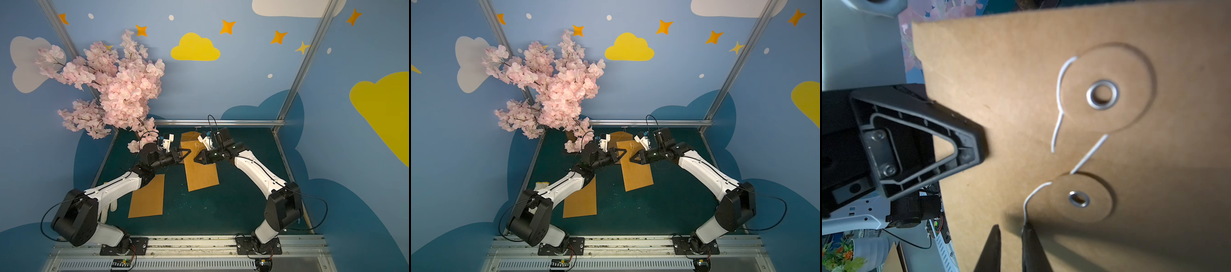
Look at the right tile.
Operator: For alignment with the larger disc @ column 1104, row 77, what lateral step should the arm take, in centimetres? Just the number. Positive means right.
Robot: 2.8
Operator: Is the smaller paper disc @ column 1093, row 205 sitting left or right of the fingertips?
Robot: right
